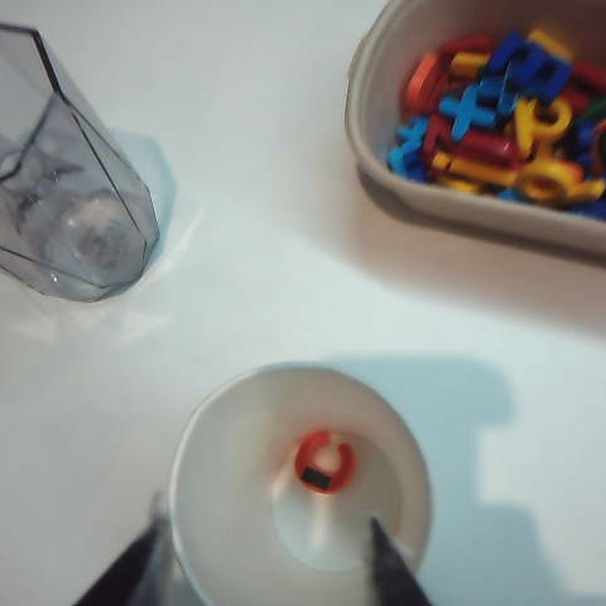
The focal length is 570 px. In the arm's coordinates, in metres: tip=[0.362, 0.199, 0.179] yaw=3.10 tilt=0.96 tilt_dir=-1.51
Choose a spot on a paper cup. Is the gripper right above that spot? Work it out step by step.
Paper cup: at (301, 499)
Spot straight below the gripper: (349, 538)
Error right in the image ≈ -0.020 m
Error up in the image ≈ 0.014 m
Image right, in the arm's axes = (cos(yaw), sin(yaw)) = (cos(3.10), sin(3.10)) = (-0.999, 0.042)
Image up, in the arm's axes = (-sin(yaw), cos(yaw)) = (-0.042, -0.999)
Move = error right × image right + error up × image up = -0.020 × (-0.999, 0.042) + 0.014 × (-0.042, -0.999) = (0.019, -0.015) m
New position = tip + move = (0.362, 0.199) + (0.019, -0.015) = (0.381, 0.184) m
Distance to move = √(0.019² + (-0.015)²) = 0.024 m
Lined up (within 0.02 m)? 0.024 ≥ 0.02, so no
